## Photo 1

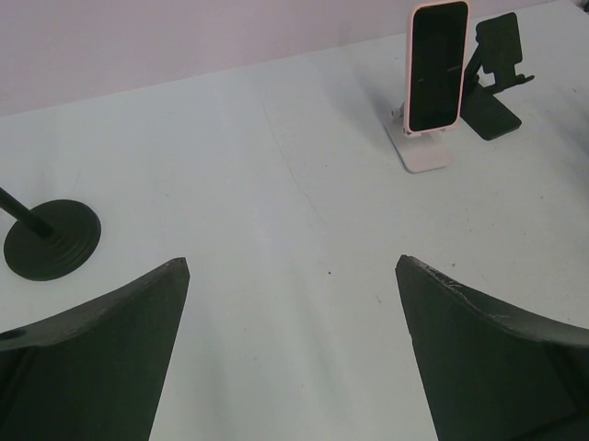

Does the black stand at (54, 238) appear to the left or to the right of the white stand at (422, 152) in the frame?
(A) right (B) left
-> (B) left
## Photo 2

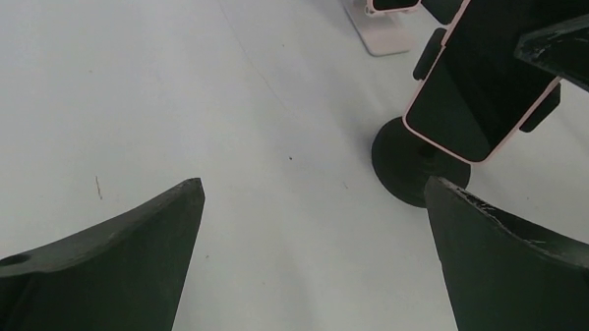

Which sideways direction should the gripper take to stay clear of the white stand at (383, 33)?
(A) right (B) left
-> (B) left
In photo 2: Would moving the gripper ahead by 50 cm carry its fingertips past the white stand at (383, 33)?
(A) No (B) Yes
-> (B) Yes
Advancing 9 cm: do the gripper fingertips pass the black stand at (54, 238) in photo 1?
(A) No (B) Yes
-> (A) No
